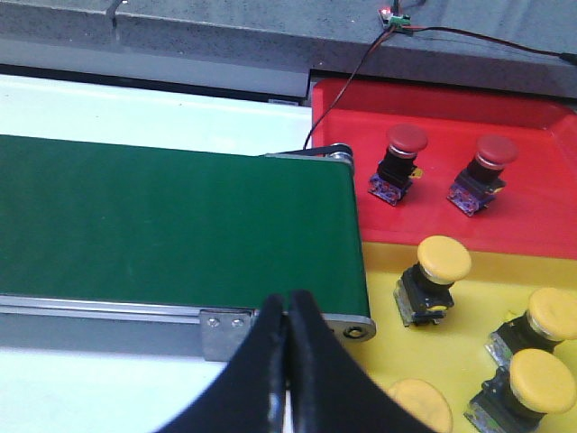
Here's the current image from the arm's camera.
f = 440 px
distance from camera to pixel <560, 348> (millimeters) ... 358
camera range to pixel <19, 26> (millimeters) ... 493
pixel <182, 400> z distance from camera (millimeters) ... 309
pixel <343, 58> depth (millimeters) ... 502
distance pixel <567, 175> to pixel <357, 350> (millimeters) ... 344
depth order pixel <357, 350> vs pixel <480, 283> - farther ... pixel <480, 283>
